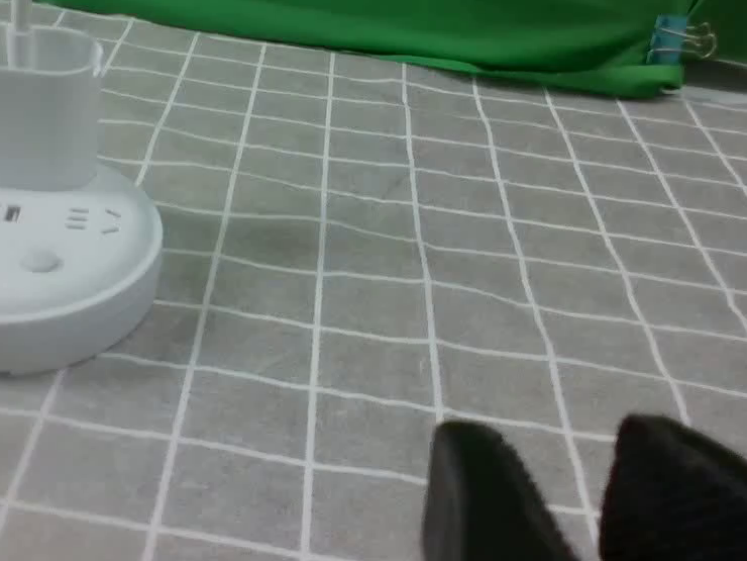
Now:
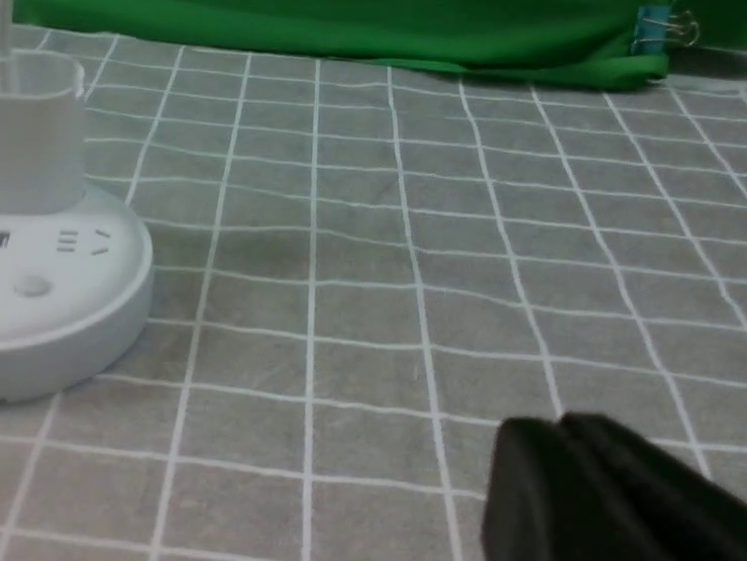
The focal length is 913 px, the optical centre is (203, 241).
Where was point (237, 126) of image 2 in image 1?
[250, 115]
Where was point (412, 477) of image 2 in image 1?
[413, 470]
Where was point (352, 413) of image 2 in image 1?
[356, 404]
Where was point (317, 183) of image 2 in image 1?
[328, 175]
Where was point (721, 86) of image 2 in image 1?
[734, 99]
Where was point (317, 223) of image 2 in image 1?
[327, 215]
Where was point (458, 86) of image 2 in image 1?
[472, 86]
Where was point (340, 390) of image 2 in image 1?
[344, 380]
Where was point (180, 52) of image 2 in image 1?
[194, 38]
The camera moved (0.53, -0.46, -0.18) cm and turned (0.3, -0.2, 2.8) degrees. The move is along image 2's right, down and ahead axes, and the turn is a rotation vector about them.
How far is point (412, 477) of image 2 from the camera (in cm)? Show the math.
Same point in image 1: (413, 470)
Lens distortion: small
Corrected for the turn = (413, 470) rotated by (-0.3, 0.2, -2.8) degrees = (428, 465)
Disparity in x = 428 − 412 = 16 px
Pixels from centre = 428 − 203 = 225 px
Depth = (focal length × move right − pixels from centre × move ahead) ÷ disparity = (913 × 0.53 − 225 × (-0.18)) ÷ 16 = (483.89 − (-40.5)) ÷ 16 = 524.39 ÷ 16 = 32.8 cm
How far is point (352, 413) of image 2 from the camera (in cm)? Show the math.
Same point in image 1: (356, 404)
Lens distortion: small
Corrected for the turn = (356, 404) rotated by (-0.3, 0.2, -2.8) degrees = (367, 401)
Disparity in x = 367 − 352 = 15 px
Pixels from centre = 367 − 203 = 164 px
Depth = (focal length × move right − pixels from centre × move ahead) ÷ disparity = (913 × 0.53 − 164 × (-0.18)) ÷ 15 = (483.89 − (-29.52)) ÷ 15 = 513.41 ÷ 15 = 34.2 cm
